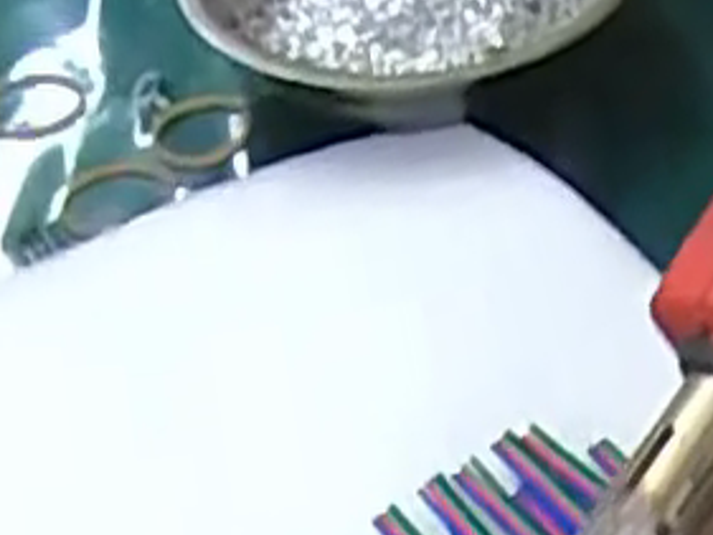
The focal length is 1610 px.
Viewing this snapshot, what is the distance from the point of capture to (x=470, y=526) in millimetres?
333

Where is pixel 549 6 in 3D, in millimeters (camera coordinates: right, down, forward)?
(56, -76, 466)

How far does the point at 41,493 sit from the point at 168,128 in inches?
4.62

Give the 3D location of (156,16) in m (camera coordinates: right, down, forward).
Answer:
(-0.066, -0.083, 0.532)

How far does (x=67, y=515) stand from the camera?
420mm

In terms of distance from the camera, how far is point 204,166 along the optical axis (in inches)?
18.21

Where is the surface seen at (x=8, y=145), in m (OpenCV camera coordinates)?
(-0.101, -0.036, 0.474)

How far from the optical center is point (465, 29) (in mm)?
458

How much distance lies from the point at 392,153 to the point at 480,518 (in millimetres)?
129

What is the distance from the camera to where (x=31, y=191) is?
447 mm

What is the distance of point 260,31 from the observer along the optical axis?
19.00 inches

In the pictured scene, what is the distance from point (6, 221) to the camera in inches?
17.71

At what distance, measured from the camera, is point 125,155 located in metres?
0.466

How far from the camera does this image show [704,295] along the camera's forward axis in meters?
0.202
